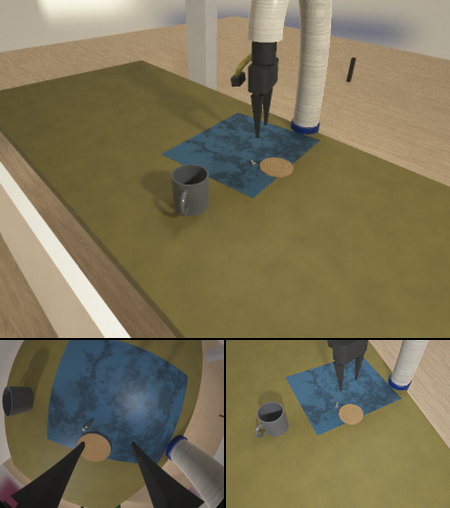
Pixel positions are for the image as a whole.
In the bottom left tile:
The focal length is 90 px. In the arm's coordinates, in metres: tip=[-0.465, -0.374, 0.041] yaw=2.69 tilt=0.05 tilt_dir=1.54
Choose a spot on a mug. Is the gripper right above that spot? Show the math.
Mug: pixel (19, 400)
Going straight down, the gripper lands at: (108, 427)
Offset right in the picture ≈ -0.219 m
Offset up in the picture ≈ 0.077 m
Picture right, in the arm's axes = (cos(yaw), sin(yaw)) = (cos(2.69), sin(2.69)) = (-0.900, 0.436)
Picture up, in the arm's axes = (-sin(yaw), cos(yaw)) = (-0.436, -0.900)
Move = offset right · picture right + offset up · picture up = -0.219 · (-0.900, 0.436) + 0.077 · (-0.436, -0.900) = (0.164, -0.165) m
New position = tip + move = (-0.465, -0.374) + (0.164, -0.165) = (-0.301, -0.539) m
Length of the move = √(0.164² + (-0.165)²) = 0.233 m
Lined up (within 0.02 m)? 0.233 ≥ 0.02, so no
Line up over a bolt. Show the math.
Bolt: pixel (86, 426)
Going straight down, the gripper lands at: (108, 427)
Offset right in the picture ≈ -0.050 m
Offset up in the picture ≈ 0.005 m
Picture right, in the arm's axes = (cos(yaw), sin(yaw)) = (cos(2.69), sin(2.69)) = (-0.900, 0.436)
Picture up, in the arm's axes = (-sin(yaw), cos(yaw)) = (-0.436, -0.900)
Move = offset right · picture right + offset up · picture up = -0.050 · (-0.900, 0.436) + 0.005 · (-0.436, -0.900) = (0.043, -0.026) m
New position = tip + move = (-0.465, -0.374) + (0.043, -0.026) = (-0.422, -0.400) m
Length of the move = √(0.043² + (-0.026)²) = 0.050 m
Lined up to begin with (within 0.02 m)? 0.050 ≥ 0.02, so no
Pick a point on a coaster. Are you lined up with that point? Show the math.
Coaster: pixel (95, 447)
Going straight down, the gripper lands at: (108, 427)
Offset right in the picture ≈ -0.032 m
Offset up in the picture ≈ -0.052 m
Picture right, in the arm's axes = (cos(yaw), sin(yaw)) = (cos(2.69), sin(2.69)) = (-0.900, 0.436)
Picture up, in the arm's axes = (-sin(yaw), cos(yaw)) = (-0.436, -0.900)
Move = offset right · picture right + offset up · picture up = -0.032 · (-0.900, 0.436) + (-0.052) · (-0.436, -0.900) = (0.051, 0.033) m
New position = tip + move = (-0.465, -0.374) + (0.051, 0.033) = (-0.414, -0.341) m
Length of the move = √(0.051² + 0.033²) = 0.061 m
Lined up (within 0.02 m)? 0.061 ≥ 0.02, so no
